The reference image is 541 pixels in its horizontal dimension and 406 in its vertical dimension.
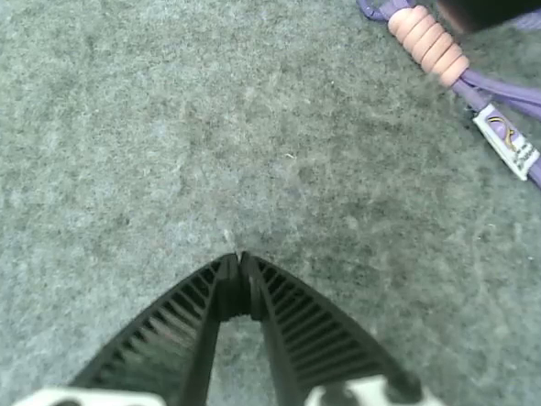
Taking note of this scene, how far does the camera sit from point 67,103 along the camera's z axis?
17.1cm

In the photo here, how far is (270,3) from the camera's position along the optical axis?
18.9 cm

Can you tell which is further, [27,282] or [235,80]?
[235,80]

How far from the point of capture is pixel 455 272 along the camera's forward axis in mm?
159

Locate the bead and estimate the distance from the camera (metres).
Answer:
(426, 37), 0.177 metres

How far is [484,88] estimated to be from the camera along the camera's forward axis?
179 millimetres

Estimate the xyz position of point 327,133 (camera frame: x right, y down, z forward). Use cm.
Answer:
(2.4, -2.9, 17.3)

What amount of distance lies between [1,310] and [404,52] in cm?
19.2

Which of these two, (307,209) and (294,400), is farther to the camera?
(307,209)

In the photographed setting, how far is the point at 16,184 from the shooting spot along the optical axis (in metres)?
0.16

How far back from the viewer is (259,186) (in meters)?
0.17

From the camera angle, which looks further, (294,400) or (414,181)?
(414,181)

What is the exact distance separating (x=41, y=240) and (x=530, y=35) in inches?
8.96

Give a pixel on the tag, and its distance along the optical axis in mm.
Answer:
(506, 142), 170 mm

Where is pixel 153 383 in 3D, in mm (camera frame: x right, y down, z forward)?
(-22, 34, 78)

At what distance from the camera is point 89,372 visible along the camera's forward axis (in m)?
0.08

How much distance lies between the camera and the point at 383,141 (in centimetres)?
17.3

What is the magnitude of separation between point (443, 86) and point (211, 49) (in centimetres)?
10.3

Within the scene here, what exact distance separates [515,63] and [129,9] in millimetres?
175
